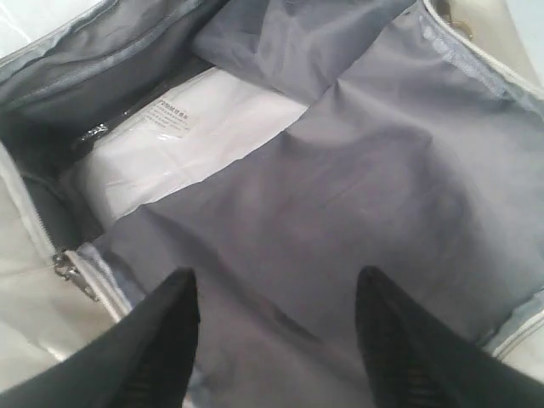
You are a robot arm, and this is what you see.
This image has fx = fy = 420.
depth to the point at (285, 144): 314 millimeters
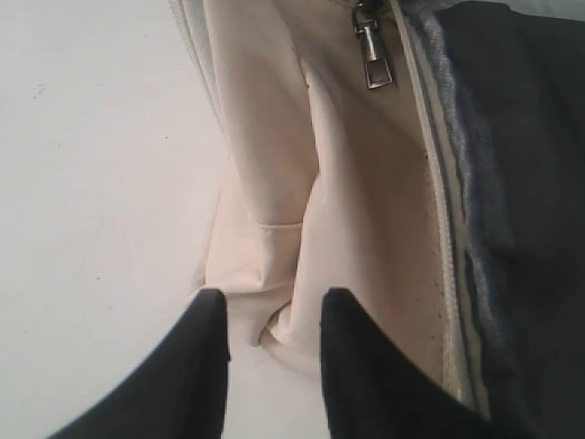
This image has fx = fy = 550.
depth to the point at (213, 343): 97 millimeters
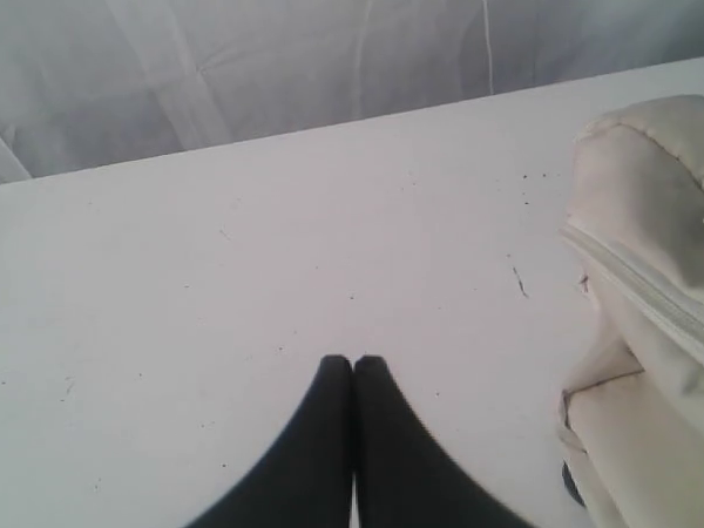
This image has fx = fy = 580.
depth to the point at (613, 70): 661 millimeters
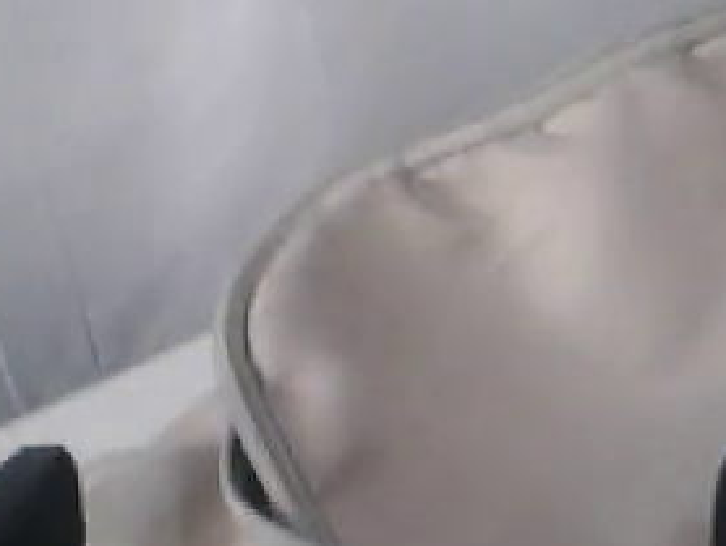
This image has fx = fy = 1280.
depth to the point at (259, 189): 741 millimeters
